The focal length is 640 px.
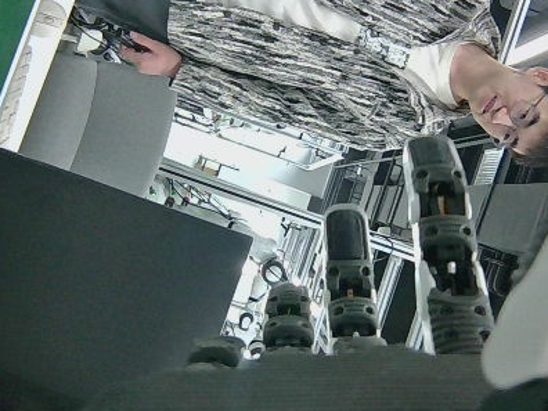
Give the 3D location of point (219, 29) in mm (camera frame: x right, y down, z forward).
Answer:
(-106, -343, 1252)

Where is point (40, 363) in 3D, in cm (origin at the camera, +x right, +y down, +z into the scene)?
(-23.2, 15.8, 65.9)

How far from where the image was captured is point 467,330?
187 mm

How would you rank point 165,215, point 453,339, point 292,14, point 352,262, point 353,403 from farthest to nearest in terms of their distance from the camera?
point 292,14 > point 165,215 > point 352,262 > point 453,339 > point 353,403

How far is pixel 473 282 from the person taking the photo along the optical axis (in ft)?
0.65

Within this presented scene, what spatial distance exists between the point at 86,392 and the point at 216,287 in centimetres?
16.8

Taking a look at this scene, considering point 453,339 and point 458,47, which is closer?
point 453,339

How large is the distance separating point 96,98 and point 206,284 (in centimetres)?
131.3

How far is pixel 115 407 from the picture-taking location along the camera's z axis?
11.2 cm

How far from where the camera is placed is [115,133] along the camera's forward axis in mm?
1812

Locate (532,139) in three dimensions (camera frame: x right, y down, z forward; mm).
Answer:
(486, -125, 1183)

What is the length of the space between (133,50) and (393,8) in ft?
1.71

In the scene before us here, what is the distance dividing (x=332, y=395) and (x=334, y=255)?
5.12 inches

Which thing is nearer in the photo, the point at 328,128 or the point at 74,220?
the point at 74,220

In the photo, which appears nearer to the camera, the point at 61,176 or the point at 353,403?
the point at 353,403

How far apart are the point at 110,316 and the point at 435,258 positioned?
50.6 centimetres

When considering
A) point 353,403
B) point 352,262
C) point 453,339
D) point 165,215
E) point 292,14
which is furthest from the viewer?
point 292,14

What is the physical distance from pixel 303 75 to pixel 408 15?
0.793ft

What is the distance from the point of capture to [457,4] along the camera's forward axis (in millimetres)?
1264

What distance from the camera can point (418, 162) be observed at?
0.22 meters

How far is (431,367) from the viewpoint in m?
0.12

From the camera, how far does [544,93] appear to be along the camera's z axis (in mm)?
1159

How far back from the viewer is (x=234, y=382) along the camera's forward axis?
117mm
